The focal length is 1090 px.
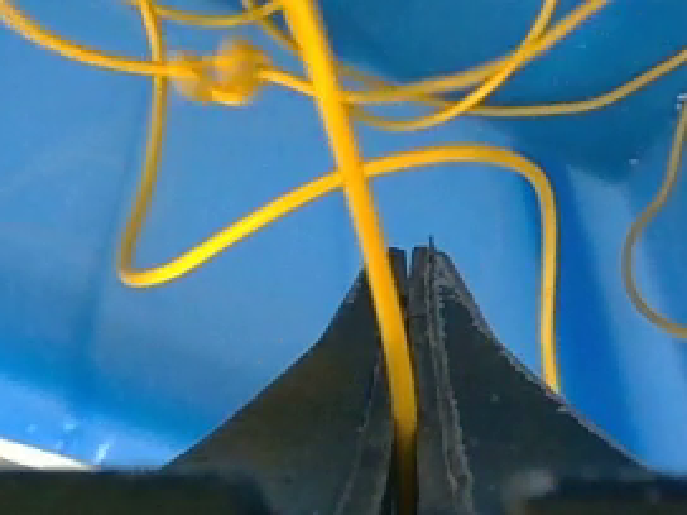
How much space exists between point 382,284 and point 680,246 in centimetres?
11.1

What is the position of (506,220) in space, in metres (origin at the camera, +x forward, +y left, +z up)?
(0.226, -0.034, 0.008)

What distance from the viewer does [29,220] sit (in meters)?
0.154

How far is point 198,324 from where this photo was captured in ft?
0.516

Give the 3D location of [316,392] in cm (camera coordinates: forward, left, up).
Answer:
(9.6, 0.2, -1.1)

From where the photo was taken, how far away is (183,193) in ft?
0.570

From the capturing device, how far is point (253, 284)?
0.551 feet

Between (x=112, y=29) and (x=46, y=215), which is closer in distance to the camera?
(x=46, y=215)

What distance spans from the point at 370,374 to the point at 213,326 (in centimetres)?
6.1

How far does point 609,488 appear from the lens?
1.35 inches

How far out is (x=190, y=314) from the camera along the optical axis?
0.517 ft

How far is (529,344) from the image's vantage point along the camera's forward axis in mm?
204

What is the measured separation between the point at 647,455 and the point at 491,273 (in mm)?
46

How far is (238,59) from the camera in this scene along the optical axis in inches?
8.14

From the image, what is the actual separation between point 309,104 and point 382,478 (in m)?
0.136

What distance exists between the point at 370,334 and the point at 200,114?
0.089 meters

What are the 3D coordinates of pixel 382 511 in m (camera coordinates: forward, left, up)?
(0.073, -0.003, -0.016)

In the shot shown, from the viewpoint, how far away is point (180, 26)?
0.210m
